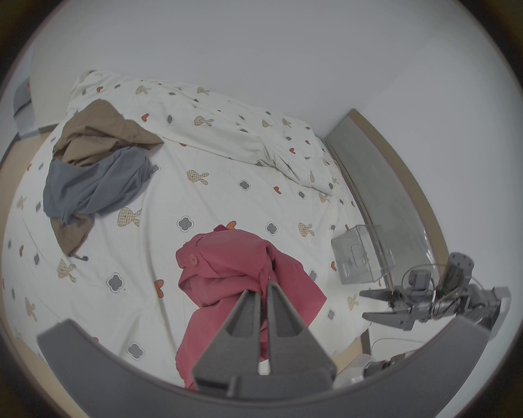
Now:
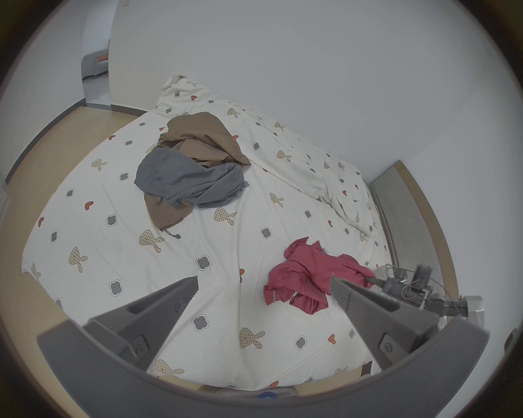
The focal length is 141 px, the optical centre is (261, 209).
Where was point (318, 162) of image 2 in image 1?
[254, 122]
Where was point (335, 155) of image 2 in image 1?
[278, 112]
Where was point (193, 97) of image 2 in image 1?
[99, 89]
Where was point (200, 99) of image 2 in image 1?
[107, 88]
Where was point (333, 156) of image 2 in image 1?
[274, 113]
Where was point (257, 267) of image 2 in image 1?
[179, 272]
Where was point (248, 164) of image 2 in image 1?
[158, 143]
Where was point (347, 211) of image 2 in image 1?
[298, 171]
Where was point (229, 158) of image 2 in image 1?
[120, 144]
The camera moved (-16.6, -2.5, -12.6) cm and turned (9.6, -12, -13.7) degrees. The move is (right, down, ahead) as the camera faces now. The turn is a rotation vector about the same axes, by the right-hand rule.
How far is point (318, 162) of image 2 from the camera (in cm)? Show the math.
Same point in image 1: (254, 122)
Lens distortion: too large to triangulate
Depth by eye ~ 89.1 cm
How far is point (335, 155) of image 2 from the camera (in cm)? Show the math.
Same point in image 1: (278, 112)
Lens distortion: too large to triangulate
Depth by eye ~ 109.2 cm
